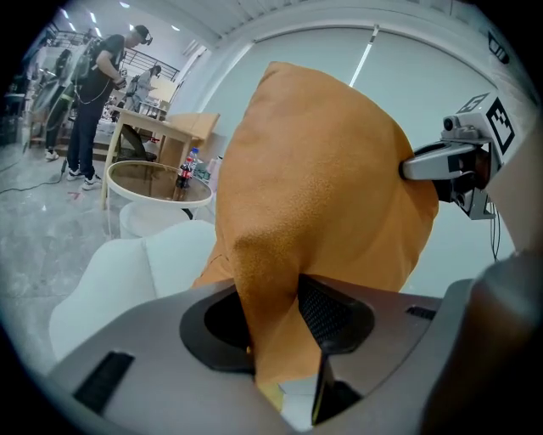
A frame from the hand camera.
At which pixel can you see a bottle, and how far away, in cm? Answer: (x=183, y=175), 53.3 cm
